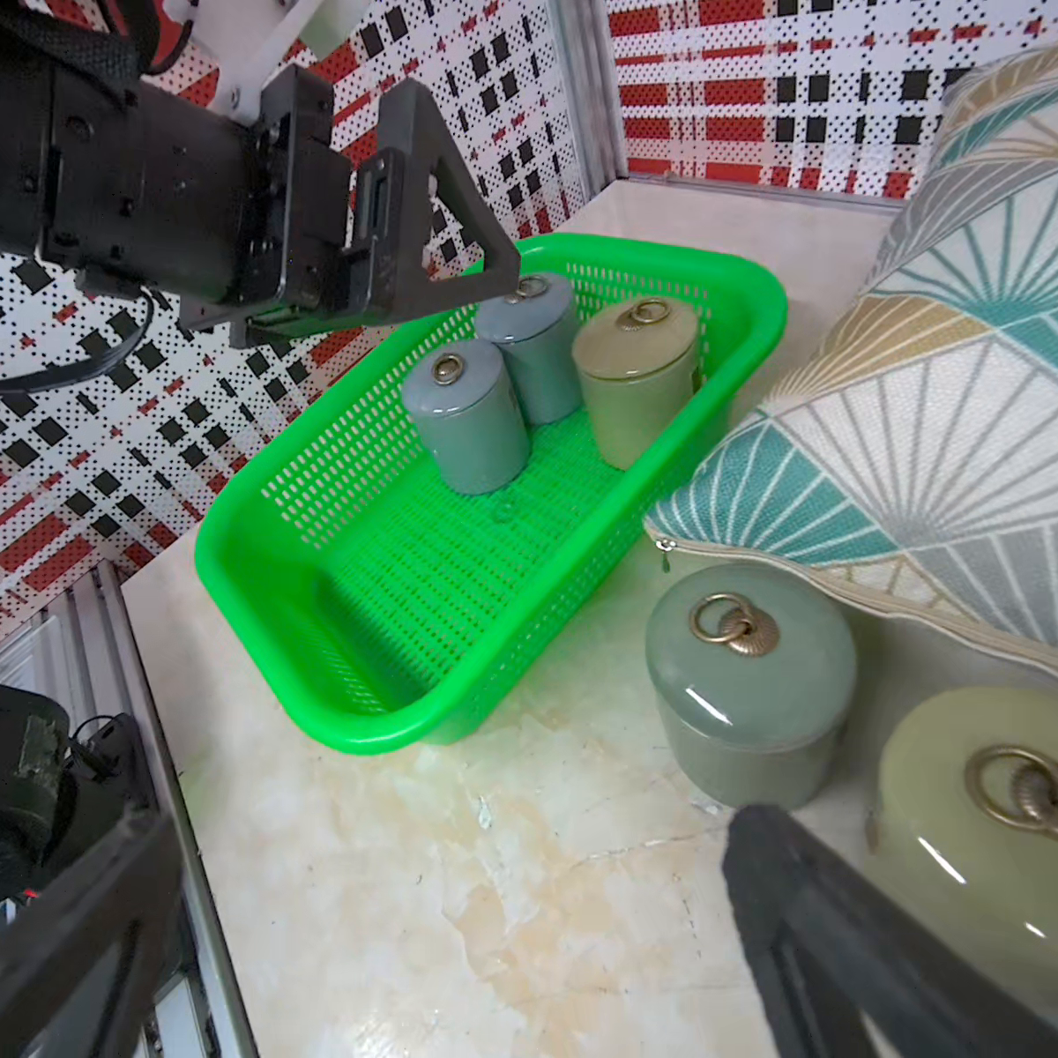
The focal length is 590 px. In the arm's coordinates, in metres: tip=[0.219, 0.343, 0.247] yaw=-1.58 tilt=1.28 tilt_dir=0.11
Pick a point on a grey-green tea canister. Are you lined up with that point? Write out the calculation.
Grey-green tea canister: at (749, 641)
Going straight down, the gripper lands at: (636, 1048)
Offset right in the image ≈ 0.081 m
Offset up in the image ≈ 0.108 m
Image right, in the arm's axes = (cos(yaw), sin(yaw)) = (cos(-1.58), sin(-1.58)) = (-0.009, -1.000)
Image up, in the arm's axes = (-sin(yaw), cos(yaw)) = (1.000, -0.009)
Move = offset right × image right + offset up × image up = 0.081 × (-0.009, -1.000) + 0.108 × (1.000, -0.009) = (0.107, -0.082) m
Target = tip + move = (0.219, 0.343) + (0.107, -0.082) = (0.326, 0.261) m
Length of the move = √(0.107² + (-0.082)²) = 0.135 m
Lined up (within 0.02 m)? 0.135 ≥ 0.02, so no
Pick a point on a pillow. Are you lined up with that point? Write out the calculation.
Pillow: at (1014, 468)
Going straight down, the gripper lands at: (636, 1048)
Offset right in the image ≈ 0.173 m
Offset up in the image ≈ 0.125 m
Image right, in the arm's axes = (cos(yaw), sin(yaw)) = (cos(-1.58), sin(-1.58)) = (-0.009, -1.000)
Image up, in the arm's axes = (-sin(yaw), cos(yaw)) = (1.000, -0.009)
Move = offset right × image right + offset up × image up = 0.173 × (-0.009, -1.000) + 0.125 × (1.000, -0.009) = (0.123, -0.174) m
Target = tip + move = (0.219, 0.343) + (0.123, -0.174) = (0.342, 0.169) m
Length of the move = √(0.123² + (-0.174)²) = 0.213 m
Lined up (within 0.02 m)? 0.213 ≥ 0.02, so no
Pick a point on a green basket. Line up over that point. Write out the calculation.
Green basket: at (391, 589)
Going straight down, the gripper lands at: (636, 1048)
Offset right in the image ≈ -0.125 m
Offset up in the image ≈ 0.253 m
Image right, in the arm's axes = (cos(yaw), sin(yaw)) = (cos(-1.58), sin(-1.58)) = (-0.009, -1.000)
Image up, in the arm's axes = (-sin(yaw), cos(yaw)) = (1.000, -0.009)
Move = offset right × image right + offset up × image up = -0.125 × (-0.009, -1.000) + 0.253 × (1.000, -0.009) = (0.254, 0.123) m
Target = tip + move = (0.219, 0.343) + (0.254, 0.123) = (0.473, 0.466) m
Length of the move = √(0.254² + 0.123²) = 0.282 m
Lined up before moving (within 0.02 m)? 0.282 ≥ 0.02, so no
